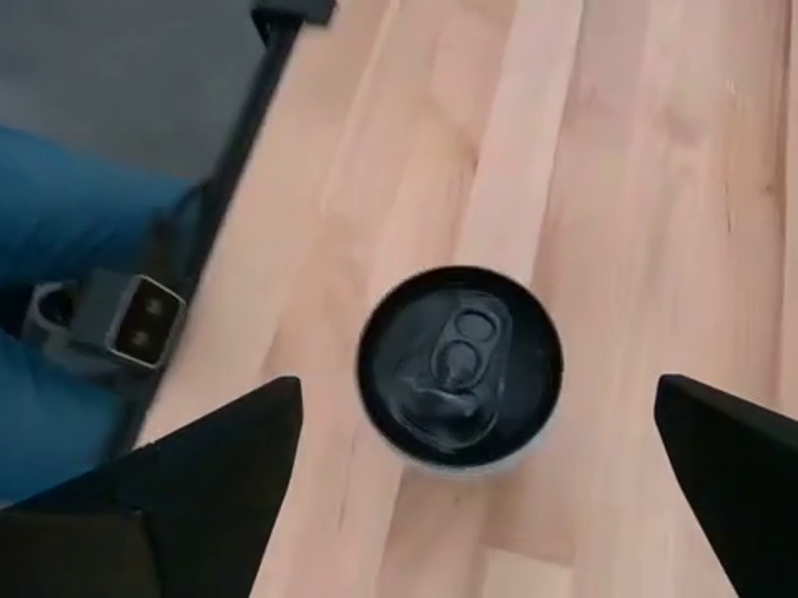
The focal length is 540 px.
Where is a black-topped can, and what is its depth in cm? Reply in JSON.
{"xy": [459, 349], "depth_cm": 14.4}
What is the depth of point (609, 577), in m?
0.258
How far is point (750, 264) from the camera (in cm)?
30.5
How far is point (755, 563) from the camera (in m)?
0.079
